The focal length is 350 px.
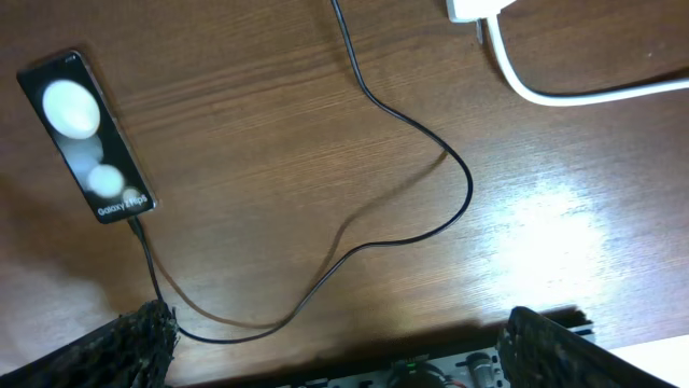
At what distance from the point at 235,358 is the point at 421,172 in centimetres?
32.1

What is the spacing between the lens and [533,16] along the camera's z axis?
30.3cm

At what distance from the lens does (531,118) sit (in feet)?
1.081

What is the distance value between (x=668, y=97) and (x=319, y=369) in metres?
0.462

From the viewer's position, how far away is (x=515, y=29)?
30.7 cm

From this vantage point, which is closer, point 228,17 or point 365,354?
point 228,17

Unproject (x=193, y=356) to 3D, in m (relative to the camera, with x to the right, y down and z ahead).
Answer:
(-0.186, 0.204, 0.435)

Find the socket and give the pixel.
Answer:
(469,9)

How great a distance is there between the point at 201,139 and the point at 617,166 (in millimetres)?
412

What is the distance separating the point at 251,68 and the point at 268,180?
0.109 metres

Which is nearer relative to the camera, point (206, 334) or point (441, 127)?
point (441, 127)

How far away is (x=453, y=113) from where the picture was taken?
33.1cm

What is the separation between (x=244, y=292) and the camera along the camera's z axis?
40.2cm

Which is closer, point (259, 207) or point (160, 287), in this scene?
point (259, 207)

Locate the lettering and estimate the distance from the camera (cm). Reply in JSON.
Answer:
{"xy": [124, 204], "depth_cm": 36.9}

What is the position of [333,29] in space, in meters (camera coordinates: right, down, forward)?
(-0.007, -0.147, 0.314)

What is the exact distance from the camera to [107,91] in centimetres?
33.9

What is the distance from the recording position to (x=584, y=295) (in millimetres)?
386

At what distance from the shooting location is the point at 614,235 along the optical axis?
362 millimetres
